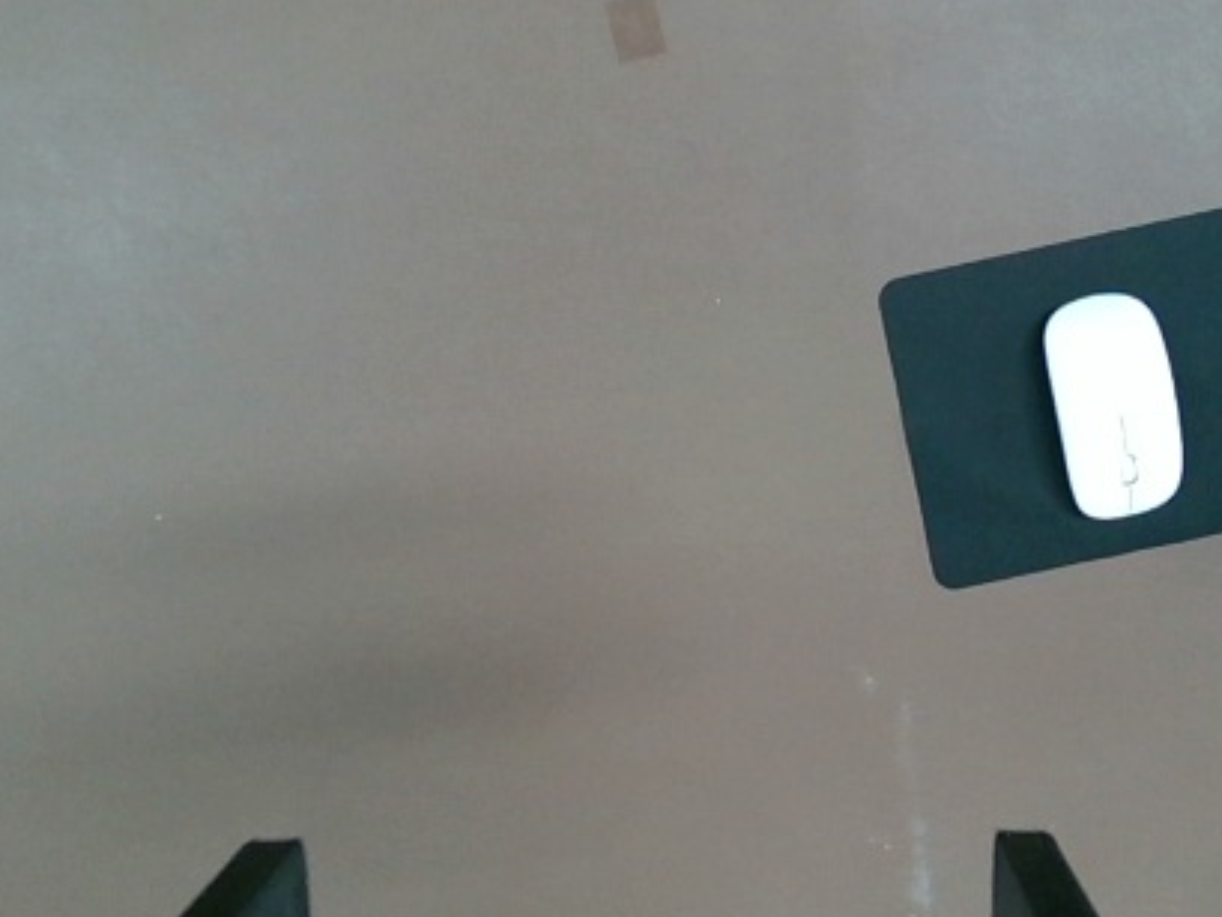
The width of the white mouse is 5.8 cm.
The actual length of the white mouse is close to 11.2 cm.
